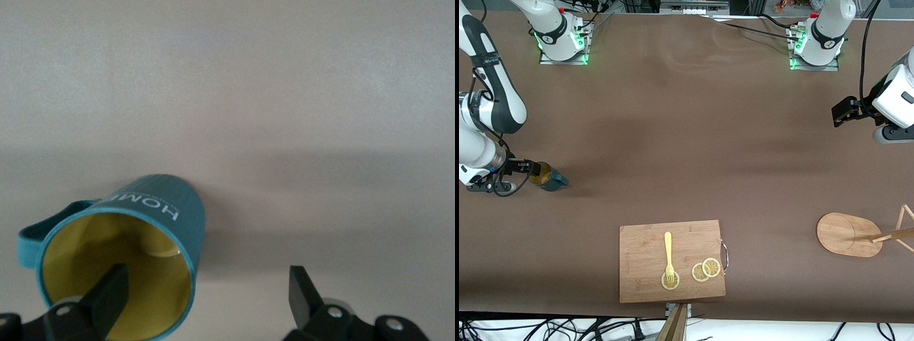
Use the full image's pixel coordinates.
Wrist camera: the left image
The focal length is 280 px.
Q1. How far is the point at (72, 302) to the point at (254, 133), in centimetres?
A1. They're about 16.1 centimetres apart.

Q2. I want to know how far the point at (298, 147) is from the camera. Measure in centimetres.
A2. Somewhere near 22.2 centimetres.

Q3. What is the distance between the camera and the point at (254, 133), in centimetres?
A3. Somewhere near 22.0 centimetres.

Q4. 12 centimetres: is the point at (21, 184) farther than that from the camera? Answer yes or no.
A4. Yes

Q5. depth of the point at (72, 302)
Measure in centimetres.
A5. Roughly 11.5 centimetres from the viewpoint.

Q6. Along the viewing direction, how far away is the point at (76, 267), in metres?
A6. Estimated at 0.173 metres.

